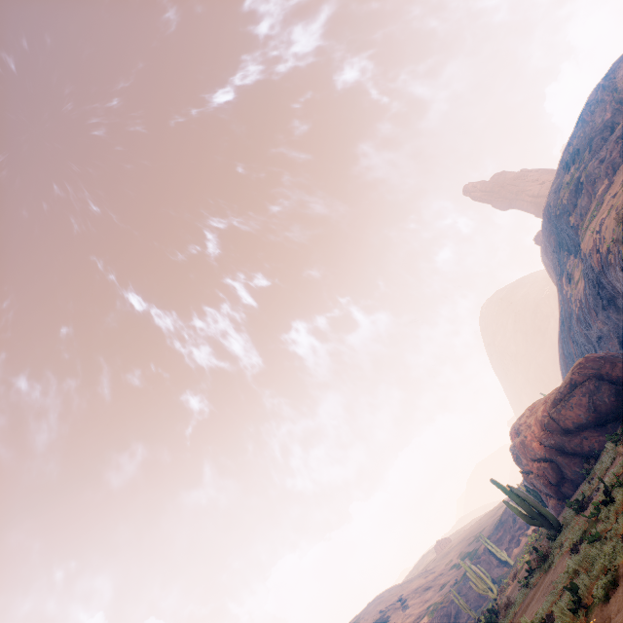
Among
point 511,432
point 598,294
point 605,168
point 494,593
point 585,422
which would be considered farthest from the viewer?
point 605,168

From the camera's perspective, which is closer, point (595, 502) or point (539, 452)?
point (595, 502)

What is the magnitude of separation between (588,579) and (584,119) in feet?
244

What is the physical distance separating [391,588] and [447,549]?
643 inches

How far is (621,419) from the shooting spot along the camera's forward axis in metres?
18.4

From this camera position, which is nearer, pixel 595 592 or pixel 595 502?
pixel 595 592

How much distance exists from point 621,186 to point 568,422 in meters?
29.3

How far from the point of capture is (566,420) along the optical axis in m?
20.0

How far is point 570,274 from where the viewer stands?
170 ft

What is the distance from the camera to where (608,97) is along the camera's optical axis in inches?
1879

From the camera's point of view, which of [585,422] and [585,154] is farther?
[585,154]

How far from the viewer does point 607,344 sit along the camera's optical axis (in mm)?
36938

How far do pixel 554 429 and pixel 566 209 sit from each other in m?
47.6

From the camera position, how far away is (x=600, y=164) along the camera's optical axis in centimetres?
4219

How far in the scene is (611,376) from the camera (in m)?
19.2

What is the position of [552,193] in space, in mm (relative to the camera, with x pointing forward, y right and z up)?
(62750, 48533, 23825)

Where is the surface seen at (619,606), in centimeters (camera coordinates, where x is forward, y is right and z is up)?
(423, 418, -401)

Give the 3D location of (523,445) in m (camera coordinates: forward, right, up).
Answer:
(22.94, 15.59, -9.86)

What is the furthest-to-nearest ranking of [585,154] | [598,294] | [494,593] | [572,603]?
[585,154] > [598,294] > [494,593] > [572,603]

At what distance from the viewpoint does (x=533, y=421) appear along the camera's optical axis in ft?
73.5

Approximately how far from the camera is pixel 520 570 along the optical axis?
22.7m

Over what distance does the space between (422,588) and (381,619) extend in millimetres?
9569

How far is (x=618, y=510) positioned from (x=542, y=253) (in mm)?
88656
